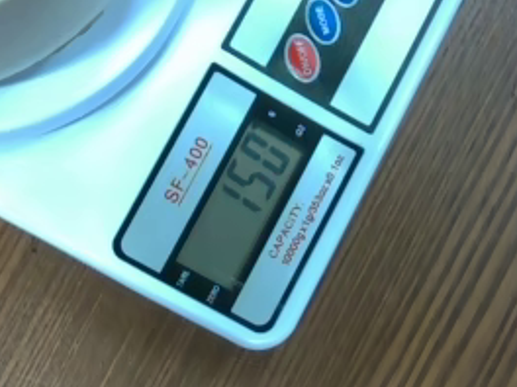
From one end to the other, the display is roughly 2 inches.
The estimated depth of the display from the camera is 8 inches.
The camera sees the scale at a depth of 8 inches.
